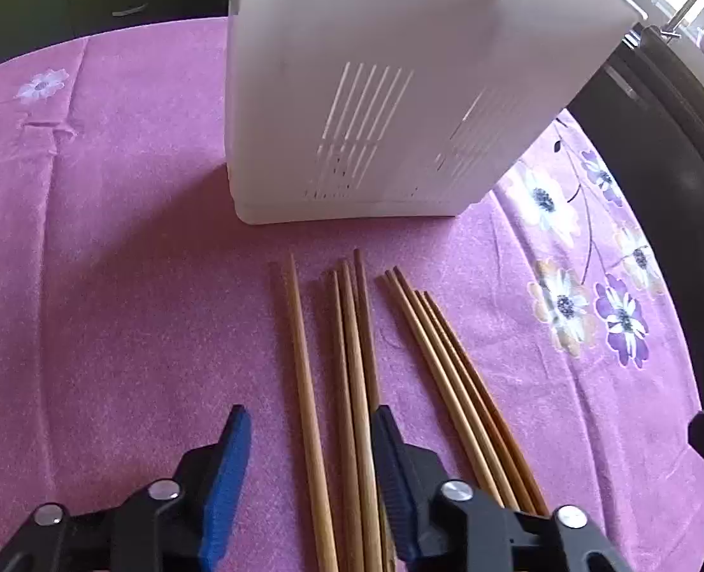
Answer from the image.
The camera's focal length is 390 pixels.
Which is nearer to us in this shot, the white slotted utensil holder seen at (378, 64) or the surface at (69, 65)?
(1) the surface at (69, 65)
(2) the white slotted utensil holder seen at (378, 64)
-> 2
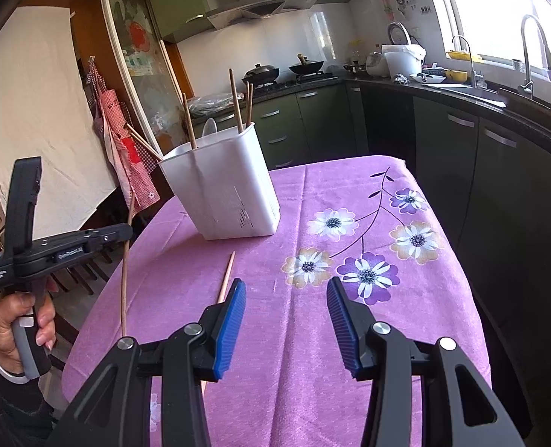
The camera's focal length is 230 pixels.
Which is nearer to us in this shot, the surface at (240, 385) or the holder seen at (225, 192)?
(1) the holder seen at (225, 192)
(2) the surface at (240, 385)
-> 2
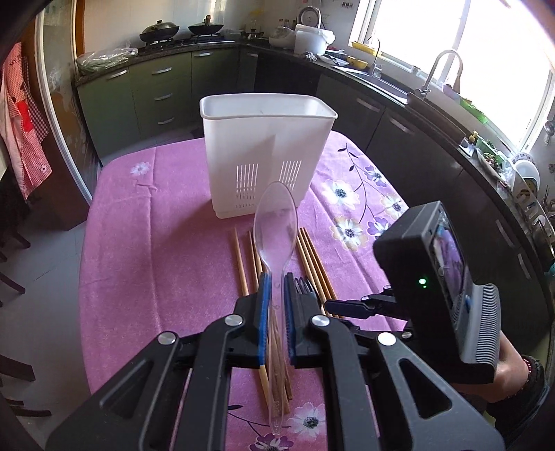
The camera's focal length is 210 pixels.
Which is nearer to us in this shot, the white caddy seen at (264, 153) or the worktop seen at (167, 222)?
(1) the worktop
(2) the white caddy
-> 2
